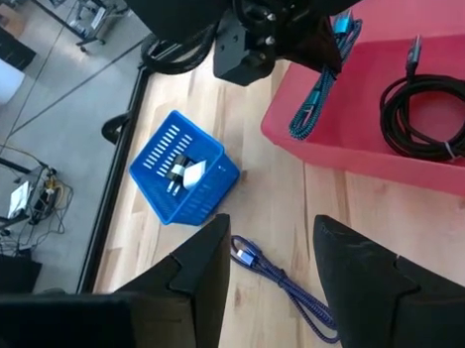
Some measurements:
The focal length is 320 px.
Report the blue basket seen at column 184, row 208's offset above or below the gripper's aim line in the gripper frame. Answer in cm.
11.2 cm down

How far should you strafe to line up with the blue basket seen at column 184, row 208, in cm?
7.9 cm to the left

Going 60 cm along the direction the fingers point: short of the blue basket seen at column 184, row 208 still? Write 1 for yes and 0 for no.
0

